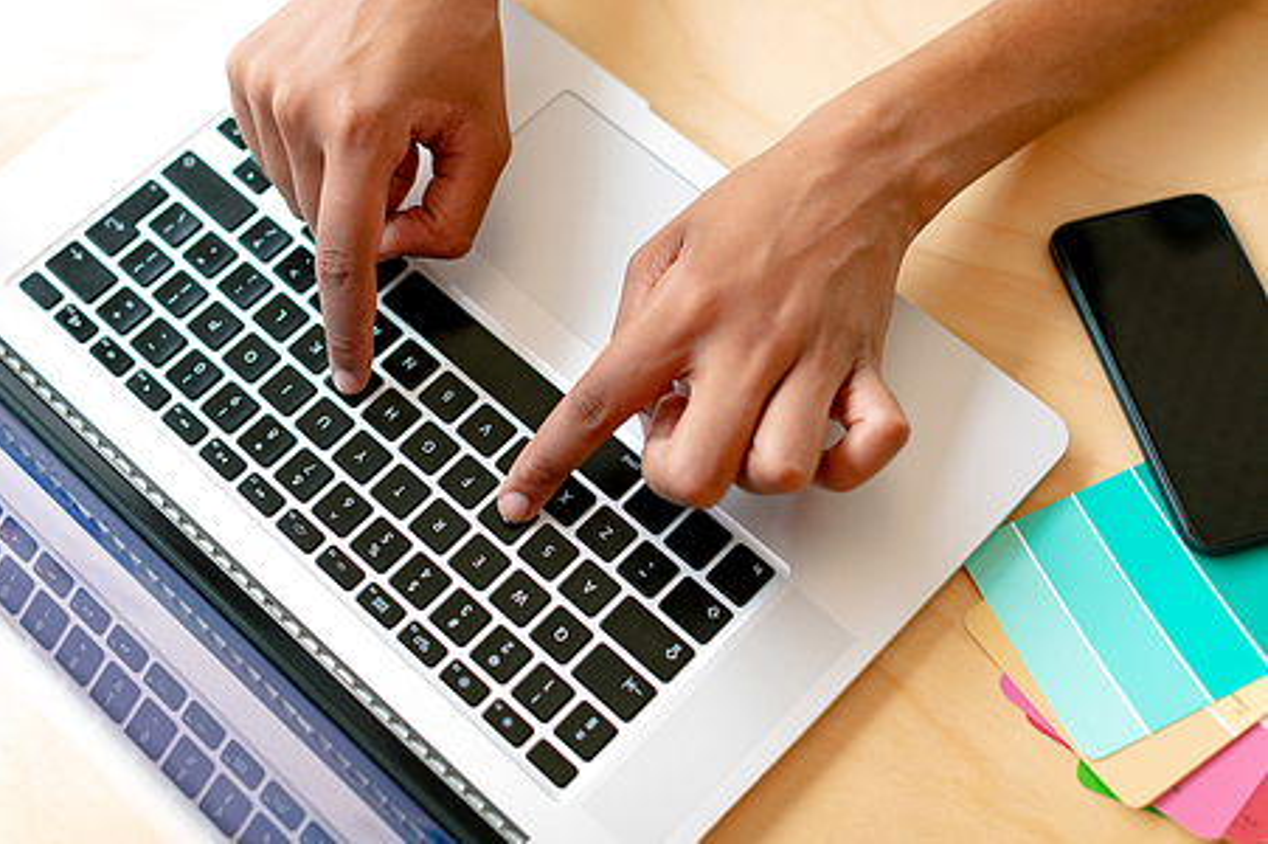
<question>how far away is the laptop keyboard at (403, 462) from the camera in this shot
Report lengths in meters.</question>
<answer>0.487 m</answer>
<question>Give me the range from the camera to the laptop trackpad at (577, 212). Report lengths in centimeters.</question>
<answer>52.4 cm</answer>
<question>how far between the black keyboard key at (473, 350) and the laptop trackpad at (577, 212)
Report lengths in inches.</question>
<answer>2.6 in</answer>
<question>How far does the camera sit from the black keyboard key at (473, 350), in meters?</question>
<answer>0.506 m</answer>
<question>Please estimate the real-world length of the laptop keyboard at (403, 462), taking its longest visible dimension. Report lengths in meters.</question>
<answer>0.254 m</answer>
